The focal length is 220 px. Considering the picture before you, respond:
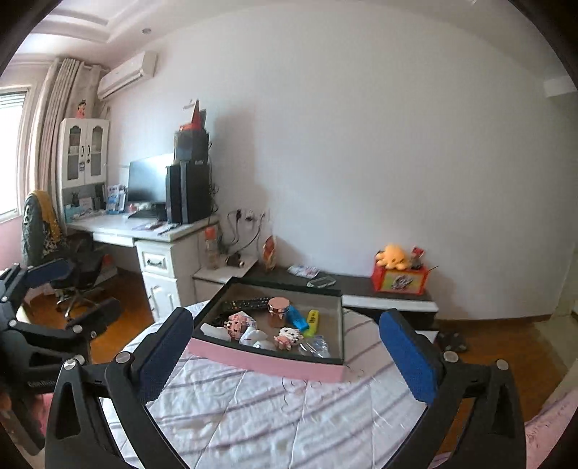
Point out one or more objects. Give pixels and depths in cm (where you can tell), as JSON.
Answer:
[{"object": "pink-walled box", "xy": [267, 363], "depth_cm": 32.5}, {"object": "low dark cabinet", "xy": [361, 286], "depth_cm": 128.0}, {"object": "yellow highlighter", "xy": [313, 322], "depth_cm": 45.6}, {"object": "white desk", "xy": [126, 231], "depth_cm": 110.6}, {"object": "phone", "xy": [322, 282]}, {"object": "black remote", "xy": [249, 305], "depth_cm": 48.9}]

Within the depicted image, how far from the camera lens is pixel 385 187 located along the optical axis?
1.234m

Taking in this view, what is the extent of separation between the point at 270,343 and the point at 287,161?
3.907 feet

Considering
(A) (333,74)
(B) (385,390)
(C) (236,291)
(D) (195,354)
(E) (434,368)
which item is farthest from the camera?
(A) (333,74)

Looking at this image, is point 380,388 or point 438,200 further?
point 438,200

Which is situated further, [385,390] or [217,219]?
[217,219]

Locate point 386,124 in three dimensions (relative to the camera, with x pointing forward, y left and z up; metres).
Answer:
(1.120, -0.633, 0.762)

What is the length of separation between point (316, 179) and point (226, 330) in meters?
1.132

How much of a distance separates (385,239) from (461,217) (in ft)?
1.975

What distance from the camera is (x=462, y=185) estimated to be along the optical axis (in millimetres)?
1094

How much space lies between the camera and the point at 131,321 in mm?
1332

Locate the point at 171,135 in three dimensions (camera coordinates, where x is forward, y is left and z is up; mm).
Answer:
(1429, 890, 878)

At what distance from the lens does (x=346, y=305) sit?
1.096 metres

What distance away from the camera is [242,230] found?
58.86 inches

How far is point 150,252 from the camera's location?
108.3cm

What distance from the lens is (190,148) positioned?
1147 mm

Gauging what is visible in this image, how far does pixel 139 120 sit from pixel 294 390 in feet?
7.296

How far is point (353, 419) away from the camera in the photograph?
239 mm
